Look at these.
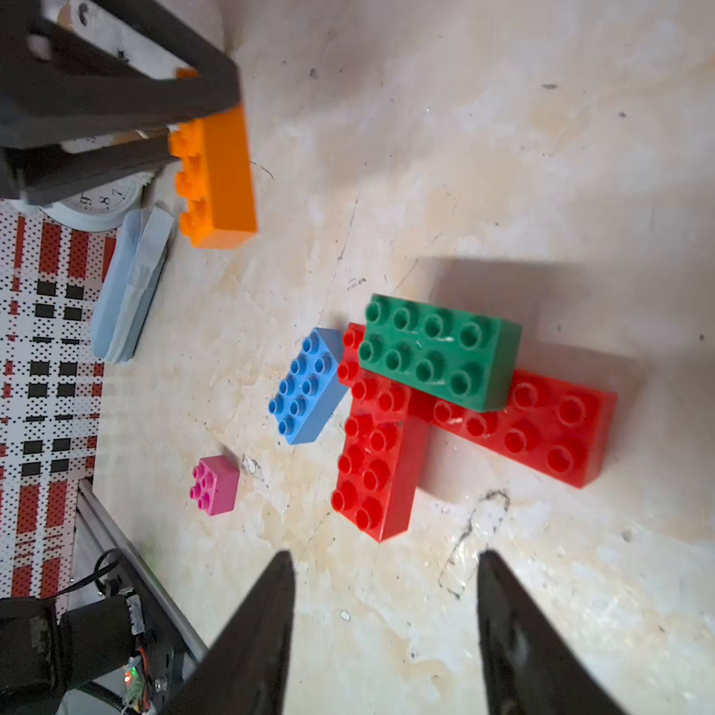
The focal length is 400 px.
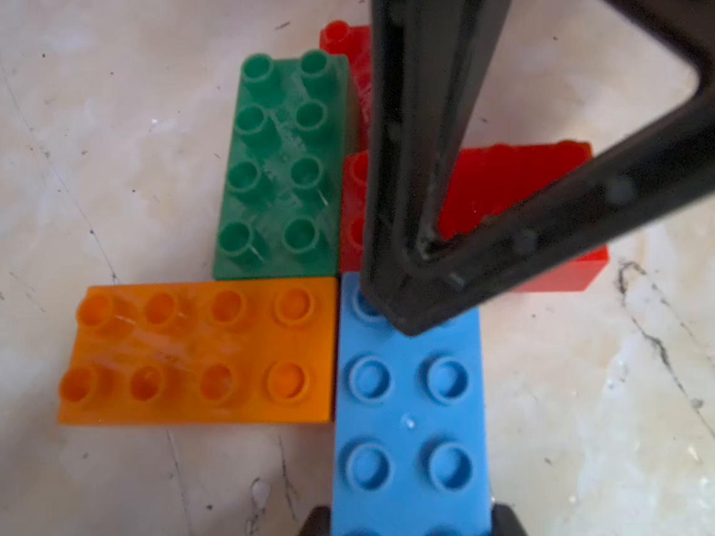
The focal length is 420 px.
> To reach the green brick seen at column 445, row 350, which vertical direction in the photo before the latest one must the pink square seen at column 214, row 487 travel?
up
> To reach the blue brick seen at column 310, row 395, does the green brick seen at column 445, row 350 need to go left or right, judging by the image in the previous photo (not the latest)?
left
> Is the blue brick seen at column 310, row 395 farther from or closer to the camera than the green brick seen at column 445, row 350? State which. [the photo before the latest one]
farther
